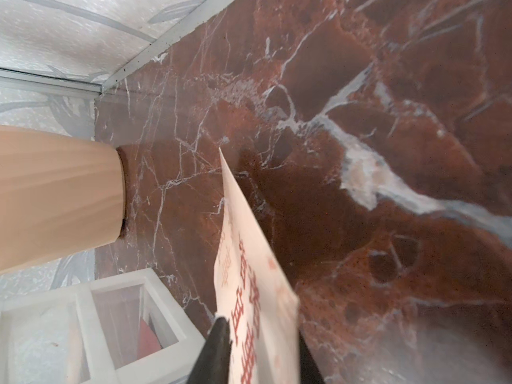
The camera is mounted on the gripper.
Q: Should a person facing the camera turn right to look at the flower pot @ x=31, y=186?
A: yes
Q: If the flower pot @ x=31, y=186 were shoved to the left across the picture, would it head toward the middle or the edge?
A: the edge
